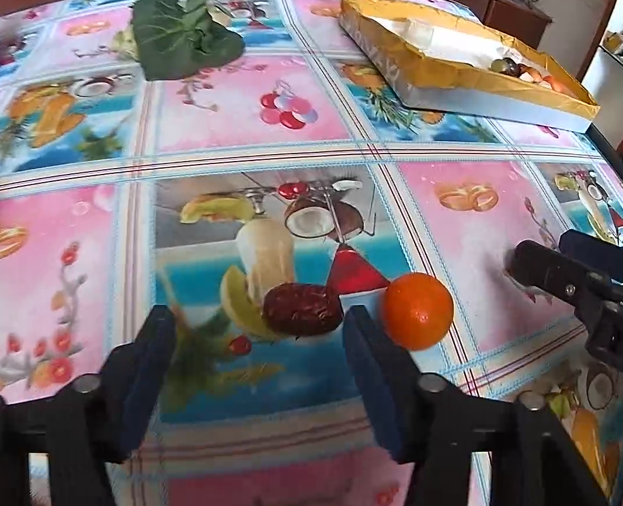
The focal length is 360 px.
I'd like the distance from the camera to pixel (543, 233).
21.4 cm.
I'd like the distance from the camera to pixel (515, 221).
21.4 cm.
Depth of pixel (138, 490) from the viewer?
10.0 cm.
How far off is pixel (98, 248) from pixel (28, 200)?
6.5 cm.
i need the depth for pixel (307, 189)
19.5 cm.
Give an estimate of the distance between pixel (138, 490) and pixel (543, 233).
27.0 cm.
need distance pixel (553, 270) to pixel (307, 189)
13.5 cm.
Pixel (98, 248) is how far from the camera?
15.2 cm.
